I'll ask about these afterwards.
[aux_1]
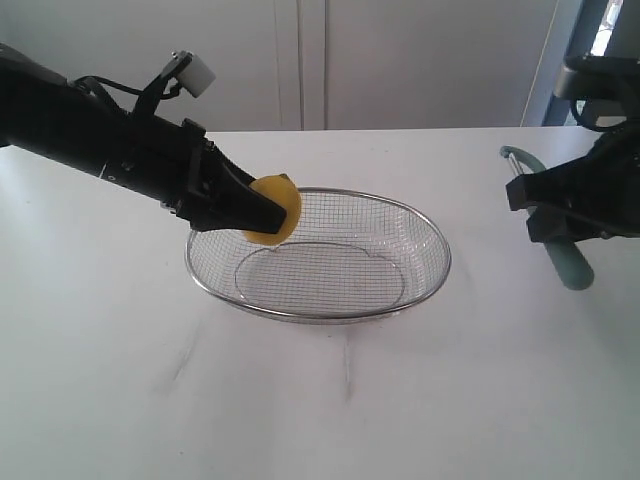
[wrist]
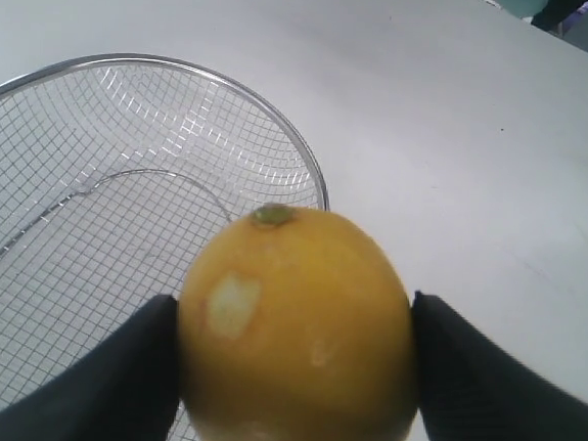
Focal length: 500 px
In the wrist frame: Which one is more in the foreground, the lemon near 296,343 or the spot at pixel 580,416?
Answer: spot at pixel 580,416
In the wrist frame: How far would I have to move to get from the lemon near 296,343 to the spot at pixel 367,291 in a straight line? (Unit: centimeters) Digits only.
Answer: 1.8
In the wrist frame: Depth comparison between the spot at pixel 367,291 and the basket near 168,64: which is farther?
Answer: basket near 168,64
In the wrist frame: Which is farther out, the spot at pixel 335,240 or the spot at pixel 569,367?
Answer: spot at pixel 569,367
